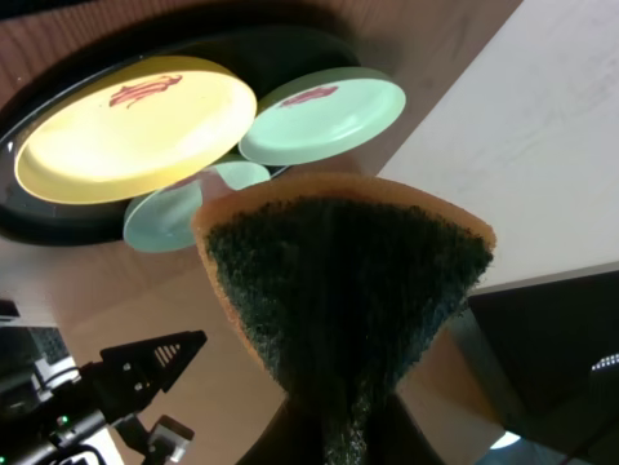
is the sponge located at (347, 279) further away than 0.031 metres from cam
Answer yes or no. yes
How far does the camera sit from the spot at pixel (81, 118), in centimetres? 30.3 centimetres
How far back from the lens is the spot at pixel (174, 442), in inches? 17.1 inches
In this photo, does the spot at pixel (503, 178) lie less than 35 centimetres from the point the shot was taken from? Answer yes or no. no
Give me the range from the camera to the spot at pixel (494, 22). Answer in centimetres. 50.2 centimetres
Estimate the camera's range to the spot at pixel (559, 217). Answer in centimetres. 59.0 centimetres
